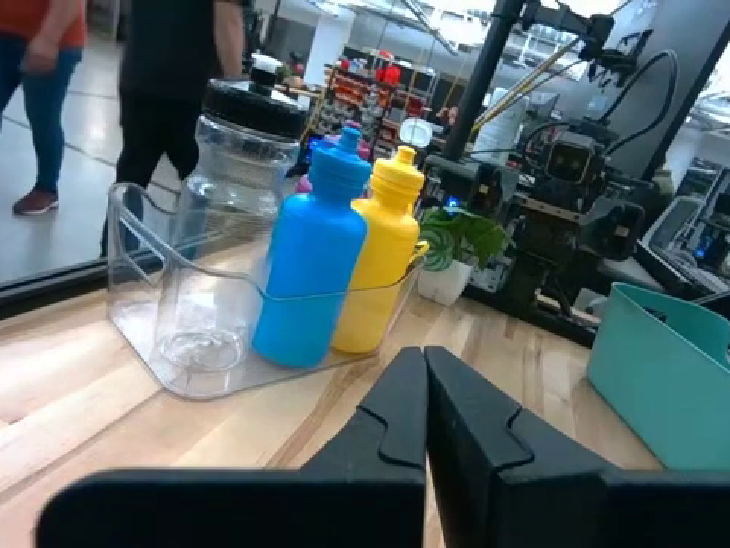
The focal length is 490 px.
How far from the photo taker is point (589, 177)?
543 millimetres

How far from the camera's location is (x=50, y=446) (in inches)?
10.93

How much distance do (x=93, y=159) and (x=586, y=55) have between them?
3420 millimetres

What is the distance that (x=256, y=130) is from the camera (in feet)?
1.019

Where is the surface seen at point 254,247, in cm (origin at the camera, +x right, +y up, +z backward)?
(-7.7, 1.9, -34.9)

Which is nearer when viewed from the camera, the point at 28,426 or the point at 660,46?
the point at 28,426

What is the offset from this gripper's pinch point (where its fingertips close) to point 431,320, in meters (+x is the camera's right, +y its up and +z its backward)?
(0.070, -0.038, -0.508)

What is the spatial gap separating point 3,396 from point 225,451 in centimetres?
13.6

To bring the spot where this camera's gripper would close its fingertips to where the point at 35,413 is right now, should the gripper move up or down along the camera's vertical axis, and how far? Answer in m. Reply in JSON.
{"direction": "down", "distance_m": 0.063}

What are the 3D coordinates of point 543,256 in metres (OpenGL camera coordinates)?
(0.260, 0.025, -0.707)

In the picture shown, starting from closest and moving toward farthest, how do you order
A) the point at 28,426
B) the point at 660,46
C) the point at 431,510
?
the point at 28,426 → the point at 431,510 → the point at 660,46

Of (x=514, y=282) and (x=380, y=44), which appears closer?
(x=514, y=282)

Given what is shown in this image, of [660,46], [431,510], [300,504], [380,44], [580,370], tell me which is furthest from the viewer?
[380,44]

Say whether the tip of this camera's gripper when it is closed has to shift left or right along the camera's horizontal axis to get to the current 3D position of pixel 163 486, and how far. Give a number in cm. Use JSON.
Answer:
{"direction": "left", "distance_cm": 2.8}

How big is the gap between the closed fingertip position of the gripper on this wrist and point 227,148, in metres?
0.248

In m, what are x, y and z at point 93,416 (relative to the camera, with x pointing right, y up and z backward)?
(-0.168, -0.088, -0.307)

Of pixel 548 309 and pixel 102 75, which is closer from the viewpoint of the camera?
pixel 548 309

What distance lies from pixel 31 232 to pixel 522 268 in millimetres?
2340

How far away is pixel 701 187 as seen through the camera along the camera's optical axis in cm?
430.5

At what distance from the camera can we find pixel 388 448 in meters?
0.063

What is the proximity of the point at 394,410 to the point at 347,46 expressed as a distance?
4.544 meters

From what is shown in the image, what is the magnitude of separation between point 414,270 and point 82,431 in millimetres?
301

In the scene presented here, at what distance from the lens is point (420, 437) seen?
6.6 centimetres

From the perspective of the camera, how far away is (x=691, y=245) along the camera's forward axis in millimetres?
4361

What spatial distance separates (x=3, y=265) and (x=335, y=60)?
3133 mm

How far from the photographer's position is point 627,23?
1.065m

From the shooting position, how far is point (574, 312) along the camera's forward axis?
782mm
